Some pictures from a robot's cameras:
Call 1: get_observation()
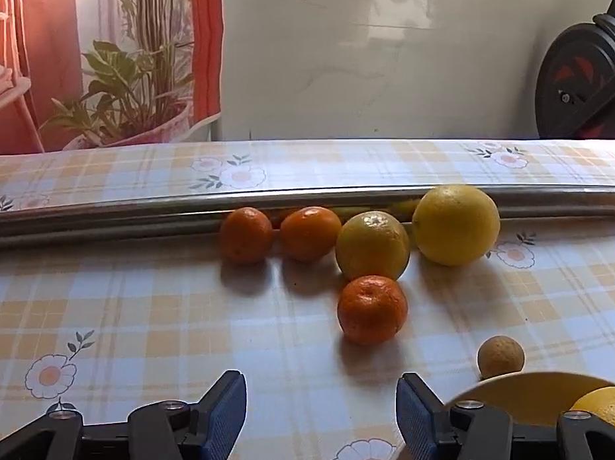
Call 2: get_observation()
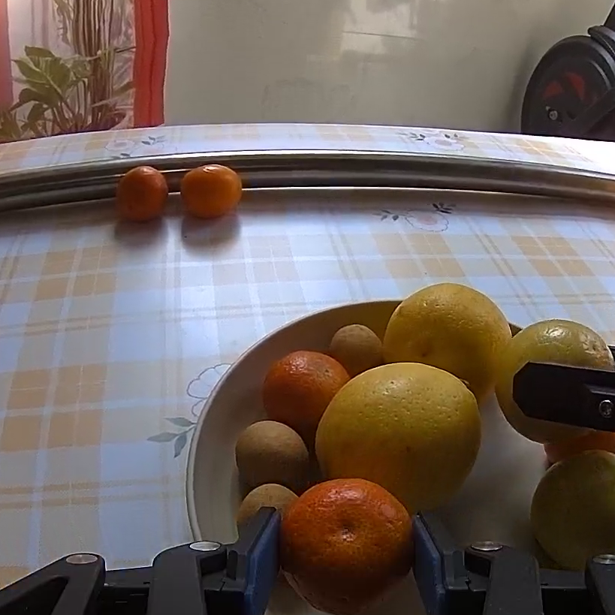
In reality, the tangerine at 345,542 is 0.03 meters wide.
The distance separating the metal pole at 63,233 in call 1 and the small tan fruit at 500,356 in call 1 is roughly 0.29 meters.
